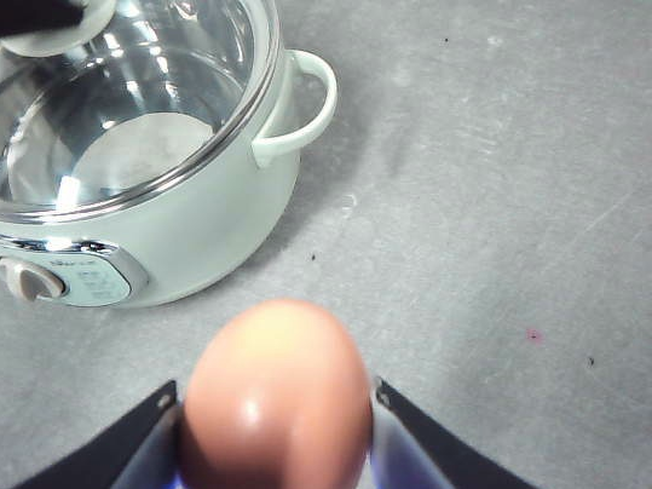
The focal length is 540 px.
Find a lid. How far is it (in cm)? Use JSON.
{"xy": [67, 124], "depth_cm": 43.9}
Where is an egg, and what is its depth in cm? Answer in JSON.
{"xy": [277, 423], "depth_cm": 10.2}
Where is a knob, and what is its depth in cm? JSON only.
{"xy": [29, 281], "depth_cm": 31.8}
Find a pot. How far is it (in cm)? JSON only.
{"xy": [110, 157], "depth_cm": 43.2}
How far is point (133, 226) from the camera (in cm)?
29.5
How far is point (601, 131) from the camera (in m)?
0.426
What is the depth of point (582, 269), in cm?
38.2
